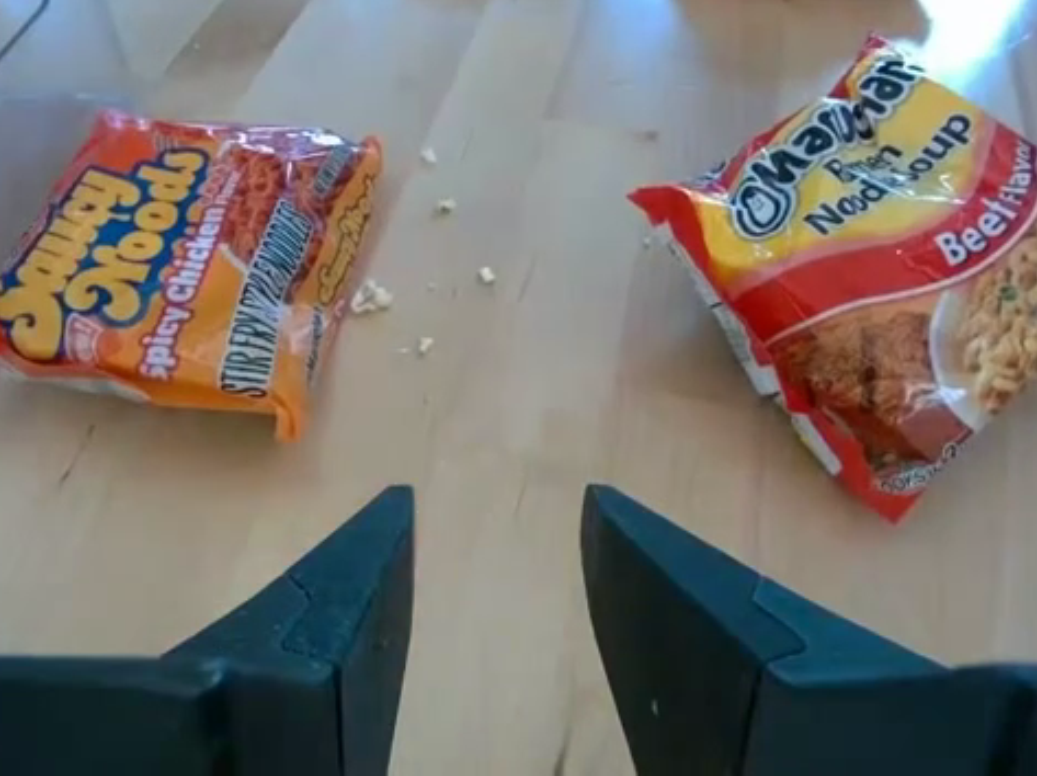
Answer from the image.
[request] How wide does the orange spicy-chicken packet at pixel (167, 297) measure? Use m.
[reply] Around 0.103 meters.
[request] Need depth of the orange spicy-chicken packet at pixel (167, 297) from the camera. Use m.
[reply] Around 0.211 meters.
